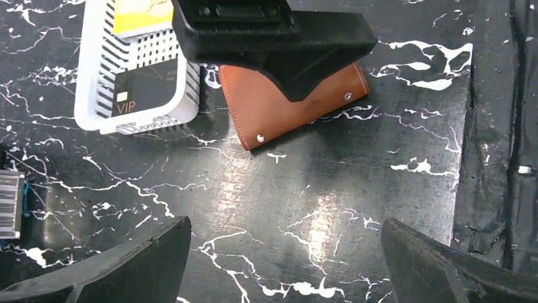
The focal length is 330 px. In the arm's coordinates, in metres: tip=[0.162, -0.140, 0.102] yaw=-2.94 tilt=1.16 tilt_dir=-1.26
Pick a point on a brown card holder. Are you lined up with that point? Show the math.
Brown card holder: at (265, 116)
Where the gripper would land if lowered vertically: (318, 243)
Error right in the image ≈ -0.036 m
Error up in the image ≈ 0.095 m
Image right, in the arm's axes = (cos(yaw), sin(yaw)) = (cos(-2.94), sin(-2.94)) = (-0.980, -0.200)
Image up, in the arm's axes = (-sin(yaw), cos(yaw)) = (0.200, -0.980)
Move = error right × image right + error up × image up = -0.036 × (-0.980, -0.200) + 0.095 × (0.200, -0.980) = (0.054, -0.086) m
New position = tip + move = (0.162, -0.140) + (0.054, -0.086) = (0.216, -0.226) m
Length of the move = √(0.054² + (-0.086)²) = 0.102 m
Lined up (within 0.02 m)? 0.102 ≥ 0.02, so no
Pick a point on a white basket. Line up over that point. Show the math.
White basket: at (113, 55)
Where the gripper would land if lowered vertically: (318, 243)
Error right in the image ≈ -0.195 m
Error up in the image ≈ 0.184 m
Image right, in the arm's axes = (cos(yaw), sin(yaw)) = (cos(-2.94), sin(-2.94)) = (-0.980, -0.200)
Image up, in the arm's axes = (-sin(yaw), cos(yaw)) = (0.200, -0.980)
Move = error right × image right + error up × image up = -0.195 × (-0.980, -0.200) + 0.184 × (0.200, -0.980) = (0.228, -0.141) m
New position = tip + move = (0.162, -0.140) + (0.228, -0.141) = (0.390, -0.281) m
Length of the move = √(0.228² + (-0.141)²) = 0.268 m
Lined up before the move (within 0.02 m)? 0.268 ≥ 0.02, so no
